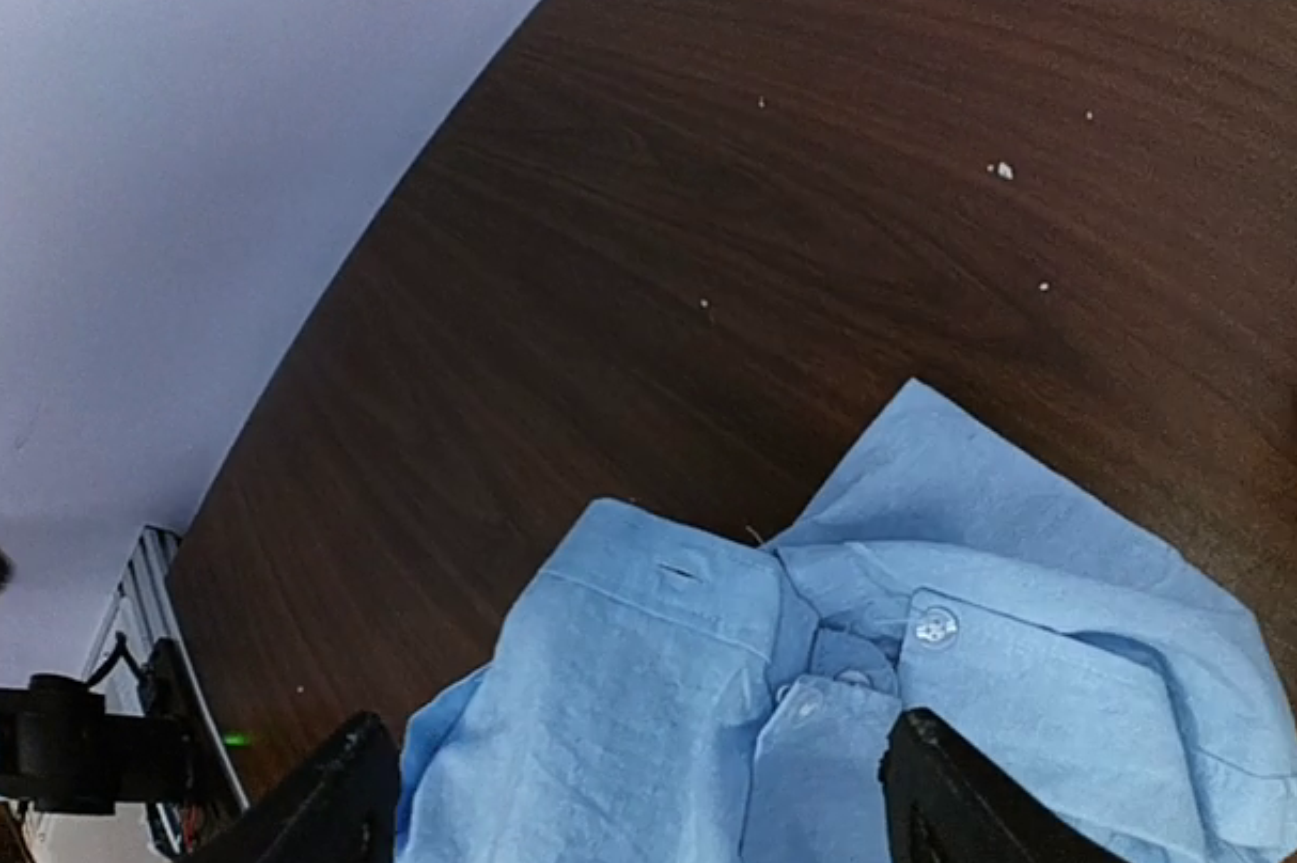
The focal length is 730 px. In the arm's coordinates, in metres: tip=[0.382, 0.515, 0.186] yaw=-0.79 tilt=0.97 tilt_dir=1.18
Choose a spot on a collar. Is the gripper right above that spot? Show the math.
Collar: pixel (877, 646)
Going straight down, the gripper lands at: (835, 723)
Gap right in the image ≈ 0.008 m
Gap up in the image ≈ 0.021 m
Image right, in the arm's axes = (cos(yaw), sin(yaw)) = (cos(-0.79), sin(-0.79)) = (0.704, -0.710)
Image up, in the arm's axes = (-sin(yaw), cos(yaw)) = (0.710, 0.704)
Move = gap right · image right + gap up · image up = 0.008 · (0.704, -0.710) + 0.021 · (0.710, 0.704) = (0.021, 0.009) m
Goal = tip + move = (0.382, 0.515) + (0.021, 0.009) = (0.403, 0.524) m
Length of the move = √(0.021² + 0.009²) = 0.023 m
Lined up (within 0.02 m)? 0.023 ≥ 0.02, so no
